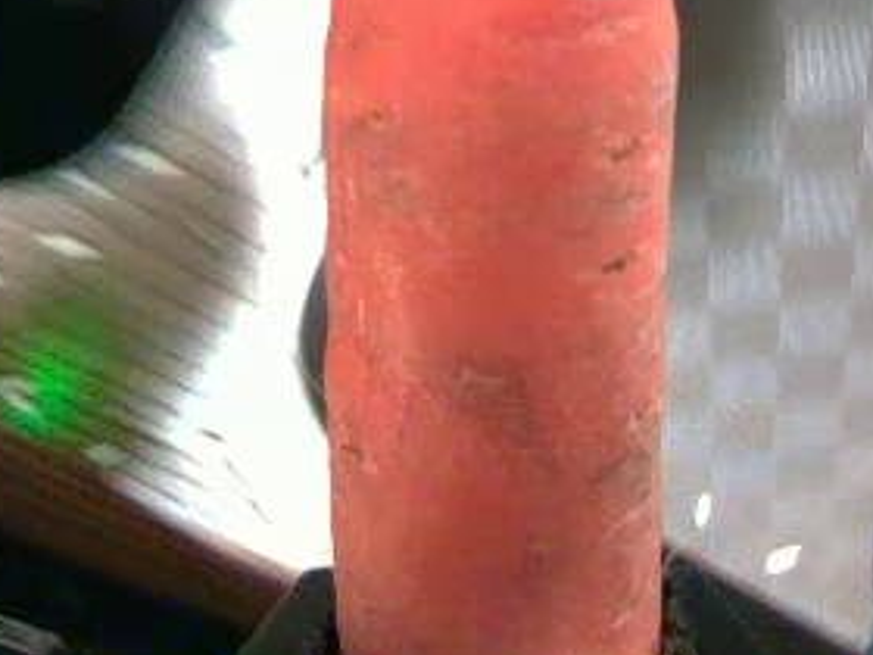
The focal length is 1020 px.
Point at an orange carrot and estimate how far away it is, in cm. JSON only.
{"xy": [497, 169], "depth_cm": 7.0}
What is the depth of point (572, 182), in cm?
7.1
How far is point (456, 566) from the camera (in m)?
0.074
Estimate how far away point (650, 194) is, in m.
0.075
